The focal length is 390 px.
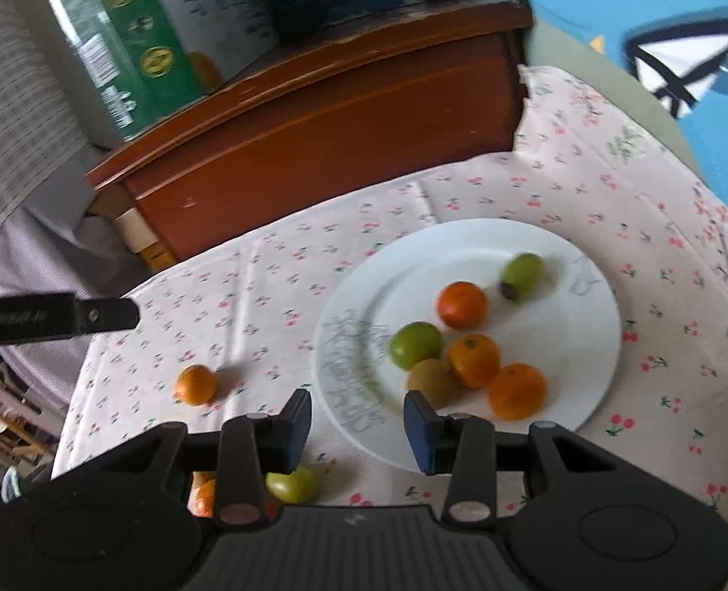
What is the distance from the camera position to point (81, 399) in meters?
0.34

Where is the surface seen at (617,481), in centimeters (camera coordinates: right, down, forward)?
(4.9, 3.5, 5.7)

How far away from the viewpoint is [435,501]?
18.4 cm

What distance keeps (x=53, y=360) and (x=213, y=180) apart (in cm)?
49.4

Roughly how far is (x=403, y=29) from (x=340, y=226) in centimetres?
20.3

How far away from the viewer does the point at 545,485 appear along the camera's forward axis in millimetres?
62

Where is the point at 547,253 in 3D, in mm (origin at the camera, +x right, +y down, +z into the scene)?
(134, -31, 262)

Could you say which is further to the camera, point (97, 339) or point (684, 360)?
point (97, 339)

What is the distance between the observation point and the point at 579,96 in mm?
250

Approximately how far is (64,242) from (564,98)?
0.69 meters

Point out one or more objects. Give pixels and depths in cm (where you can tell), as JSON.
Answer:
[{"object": "brown kiwi", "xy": [433, 382], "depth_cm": 20.9}, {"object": "blue cushion", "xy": [664, 50]}, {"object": "white plate", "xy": [590, 353], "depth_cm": 20.0}, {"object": "green fruit", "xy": [292, 484], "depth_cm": 19.9}]

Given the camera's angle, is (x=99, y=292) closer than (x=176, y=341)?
No

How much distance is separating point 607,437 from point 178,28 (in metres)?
0.45

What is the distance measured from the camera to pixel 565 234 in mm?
285

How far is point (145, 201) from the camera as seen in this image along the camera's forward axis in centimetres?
39.1

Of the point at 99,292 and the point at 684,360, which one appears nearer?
the point at 684,360

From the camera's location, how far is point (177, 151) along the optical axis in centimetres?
35.3

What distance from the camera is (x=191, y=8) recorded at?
28.3 cm
